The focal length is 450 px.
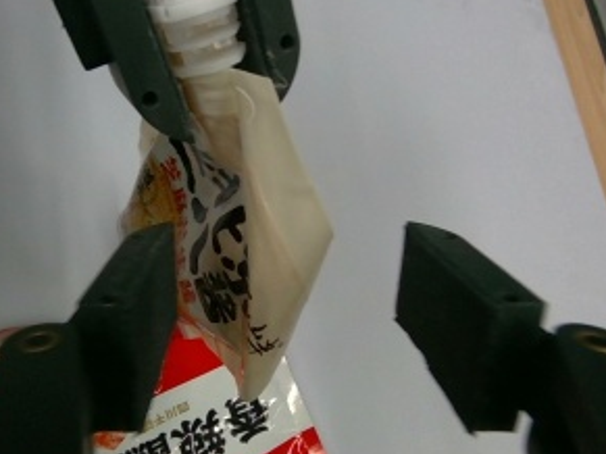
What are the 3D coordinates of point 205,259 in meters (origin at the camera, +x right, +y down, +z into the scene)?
(-0.027, 0.009, 0.122)

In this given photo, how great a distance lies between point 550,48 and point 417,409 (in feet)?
1.122

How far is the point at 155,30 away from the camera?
0.078m

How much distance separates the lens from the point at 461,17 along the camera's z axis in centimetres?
40.2

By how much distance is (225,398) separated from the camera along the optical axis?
9.63 inches

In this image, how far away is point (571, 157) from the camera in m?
0.407

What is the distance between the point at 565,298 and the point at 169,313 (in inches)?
14.04

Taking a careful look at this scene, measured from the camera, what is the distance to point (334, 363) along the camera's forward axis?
0.285m

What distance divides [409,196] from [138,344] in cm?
28.8

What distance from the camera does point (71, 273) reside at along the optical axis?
0.240 meters

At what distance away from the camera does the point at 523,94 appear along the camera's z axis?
0.406 meters

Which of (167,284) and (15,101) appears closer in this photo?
(167,284)

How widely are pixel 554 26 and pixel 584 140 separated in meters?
0.128

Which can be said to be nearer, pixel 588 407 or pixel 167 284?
pixel 588 407

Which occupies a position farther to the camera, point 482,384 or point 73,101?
point 73,101

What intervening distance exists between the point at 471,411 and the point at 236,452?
201 millimetres

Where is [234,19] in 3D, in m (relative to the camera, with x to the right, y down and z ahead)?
(-0.013, -0.039, 0.085)

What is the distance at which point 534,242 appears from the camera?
0.369m

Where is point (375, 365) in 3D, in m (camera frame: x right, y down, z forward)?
(0.045, 0.088, 0.295)

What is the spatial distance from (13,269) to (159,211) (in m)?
0.137

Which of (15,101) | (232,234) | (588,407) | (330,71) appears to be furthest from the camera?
(330,71)

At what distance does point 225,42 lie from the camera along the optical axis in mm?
84

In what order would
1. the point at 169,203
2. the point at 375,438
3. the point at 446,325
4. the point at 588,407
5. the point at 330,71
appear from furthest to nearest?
the point at 330,71, the point at 375,438, the point at 169,203, the point at 446,325, the point at 588,407
